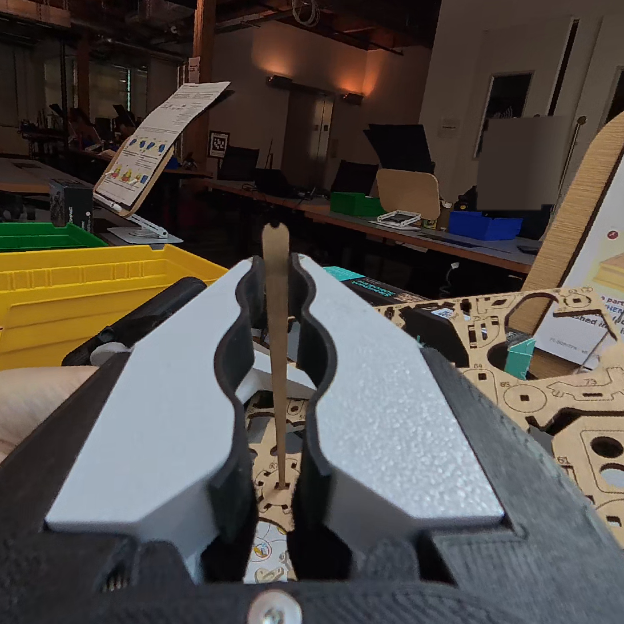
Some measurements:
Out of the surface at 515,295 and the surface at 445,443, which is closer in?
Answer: the surface at 445,443
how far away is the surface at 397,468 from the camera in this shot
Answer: around 73 mm
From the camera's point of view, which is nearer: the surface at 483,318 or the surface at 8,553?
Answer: the surface at 8,553
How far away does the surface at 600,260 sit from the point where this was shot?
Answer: around 364 mm
